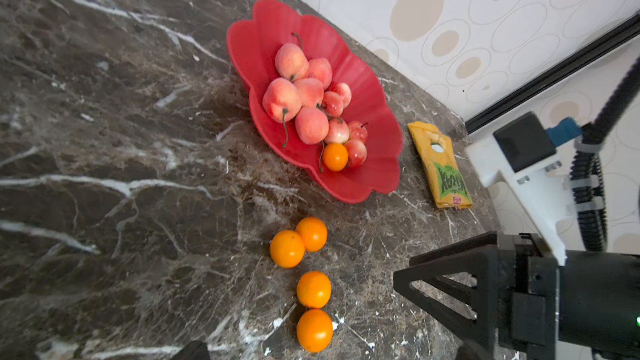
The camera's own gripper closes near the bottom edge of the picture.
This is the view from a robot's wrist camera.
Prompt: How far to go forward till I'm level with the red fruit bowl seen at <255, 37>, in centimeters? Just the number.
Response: 26.4

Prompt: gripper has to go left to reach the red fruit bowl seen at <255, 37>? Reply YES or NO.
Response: YES

